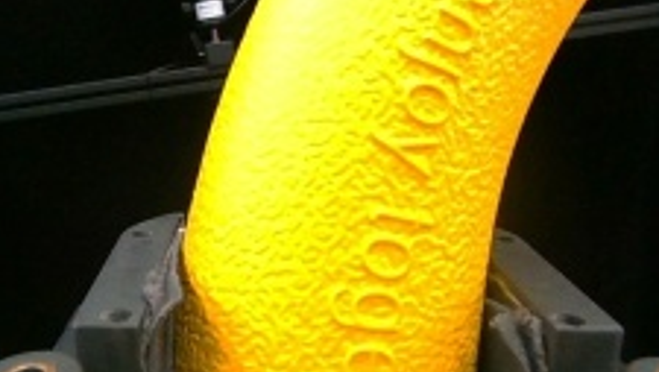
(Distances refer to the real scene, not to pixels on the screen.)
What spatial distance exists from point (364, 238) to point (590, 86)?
1.28m

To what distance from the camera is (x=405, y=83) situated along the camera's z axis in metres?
0.07

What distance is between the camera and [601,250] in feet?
4.34

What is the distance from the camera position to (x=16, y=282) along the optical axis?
1.00 m

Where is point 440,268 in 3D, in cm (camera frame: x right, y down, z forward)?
(1.3, 1.0, 7.7)

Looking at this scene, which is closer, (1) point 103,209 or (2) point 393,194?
(2) point 393,194

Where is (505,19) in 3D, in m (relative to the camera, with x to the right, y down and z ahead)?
(0.020, -0.019, 0.078)

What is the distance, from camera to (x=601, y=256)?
132.7 cm

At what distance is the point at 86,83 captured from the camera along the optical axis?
3.100 ft

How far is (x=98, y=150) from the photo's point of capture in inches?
39.34

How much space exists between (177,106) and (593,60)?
76.2 centimetres

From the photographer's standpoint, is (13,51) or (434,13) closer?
(434,13)

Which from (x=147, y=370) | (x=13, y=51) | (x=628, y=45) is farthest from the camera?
(x=628, y=45)

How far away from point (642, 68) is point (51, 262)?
1119mm

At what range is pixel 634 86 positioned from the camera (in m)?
1.26

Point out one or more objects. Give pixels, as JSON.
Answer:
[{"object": "ring", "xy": [376, 244]}]

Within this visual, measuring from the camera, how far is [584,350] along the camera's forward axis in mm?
75

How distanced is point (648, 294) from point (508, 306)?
4.729 ft
